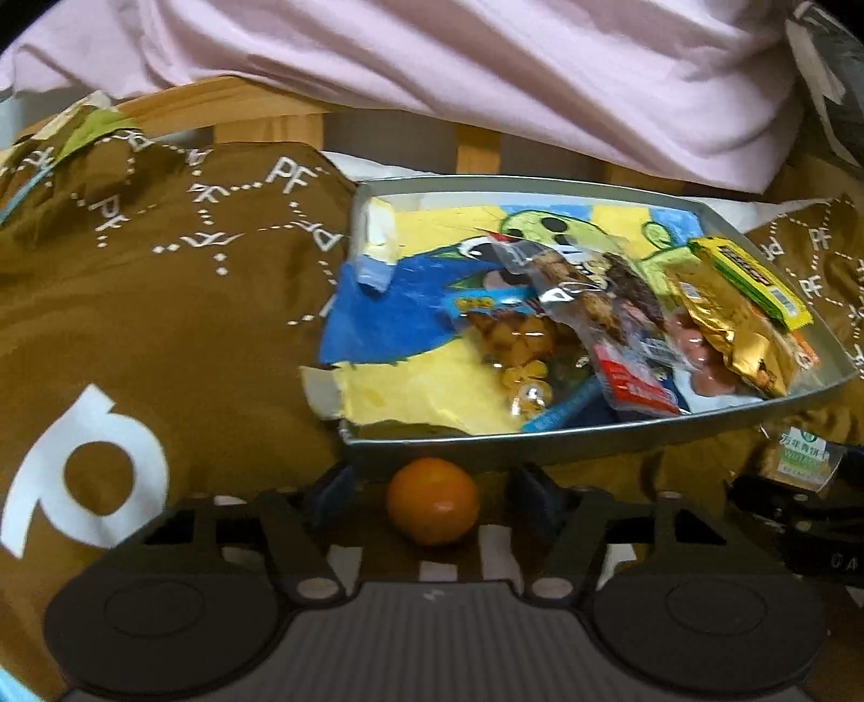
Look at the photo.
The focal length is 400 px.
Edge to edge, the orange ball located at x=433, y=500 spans 1.2 inches.
